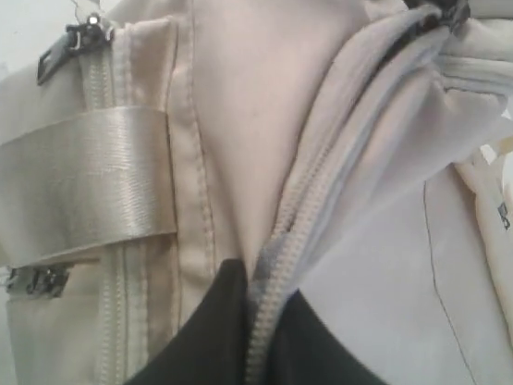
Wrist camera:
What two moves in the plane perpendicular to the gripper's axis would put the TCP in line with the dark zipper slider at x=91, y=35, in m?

Left by 0.049 m, then up by 0.063 m

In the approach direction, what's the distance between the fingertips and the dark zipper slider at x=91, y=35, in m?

About 0.047 m

